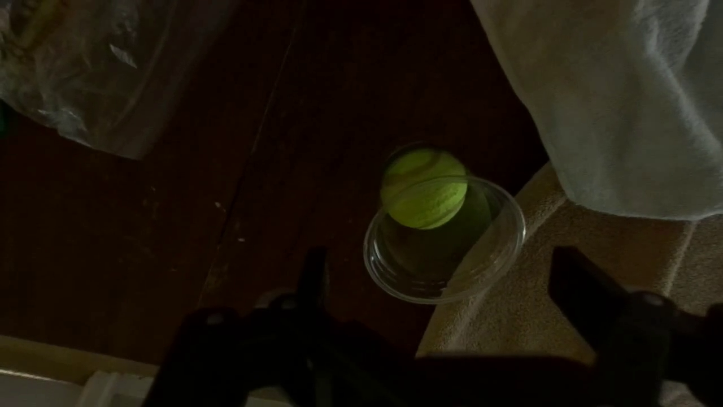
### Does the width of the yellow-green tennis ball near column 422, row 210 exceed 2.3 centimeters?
yes

